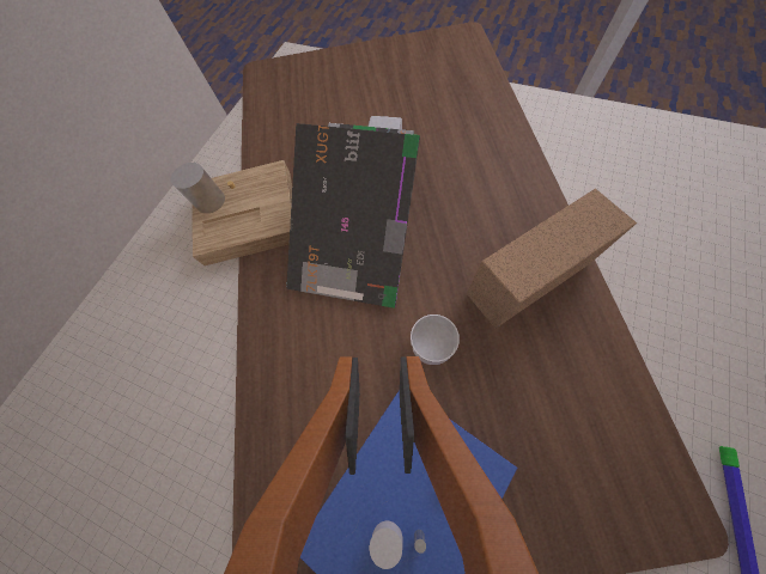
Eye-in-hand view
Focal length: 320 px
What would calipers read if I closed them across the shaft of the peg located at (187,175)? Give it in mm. 34 mm
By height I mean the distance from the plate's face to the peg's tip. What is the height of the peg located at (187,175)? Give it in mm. 42 mm
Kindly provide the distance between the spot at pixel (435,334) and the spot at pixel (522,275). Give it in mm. 97 mm
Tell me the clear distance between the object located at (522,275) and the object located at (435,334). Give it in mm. 37 mm
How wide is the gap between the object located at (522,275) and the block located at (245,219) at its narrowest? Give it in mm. 191 mm
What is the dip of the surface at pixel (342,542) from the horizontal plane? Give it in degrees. 0 deg
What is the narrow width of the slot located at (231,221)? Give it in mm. 21 mm
